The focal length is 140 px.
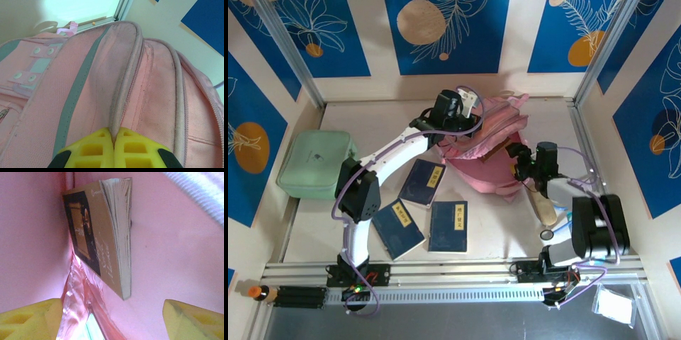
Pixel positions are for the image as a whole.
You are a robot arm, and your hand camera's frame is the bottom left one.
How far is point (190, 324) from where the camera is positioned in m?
0.06

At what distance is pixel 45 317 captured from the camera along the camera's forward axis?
7.1 centimetres

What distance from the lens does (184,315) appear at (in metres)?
0.07

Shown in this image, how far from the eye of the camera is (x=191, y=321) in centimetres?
6.3

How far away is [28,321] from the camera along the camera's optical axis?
6.3 centimetres

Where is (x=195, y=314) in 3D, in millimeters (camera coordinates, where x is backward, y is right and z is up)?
(-71, 44, -30)

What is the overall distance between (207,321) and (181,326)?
1.4 cm

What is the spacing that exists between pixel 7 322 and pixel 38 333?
0.050ft

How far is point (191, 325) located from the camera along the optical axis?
62mm

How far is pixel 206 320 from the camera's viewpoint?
0.234 ft

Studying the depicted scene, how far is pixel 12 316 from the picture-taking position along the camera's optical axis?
0.226 feet

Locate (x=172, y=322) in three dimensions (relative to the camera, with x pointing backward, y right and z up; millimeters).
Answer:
(-81, 36, -39)

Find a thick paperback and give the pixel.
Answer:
[101, 238]
